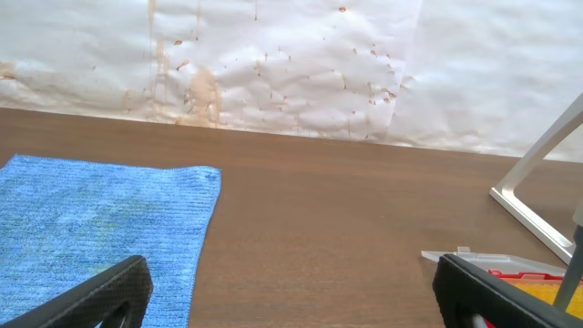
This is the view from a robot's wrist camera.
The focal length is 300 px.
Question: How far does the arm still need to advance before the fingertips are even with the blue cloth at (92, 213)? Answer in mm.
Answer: About 199 mm.

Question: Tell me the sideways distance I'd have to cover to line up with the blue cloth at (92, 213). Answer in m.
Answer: Left: 0.242 m.

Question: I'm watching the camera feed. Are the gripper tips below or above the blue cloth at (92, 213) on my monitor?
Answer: Below.

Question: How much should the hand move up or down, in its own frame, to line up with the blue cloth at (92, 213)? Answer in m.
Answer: Down: 0.133 m.

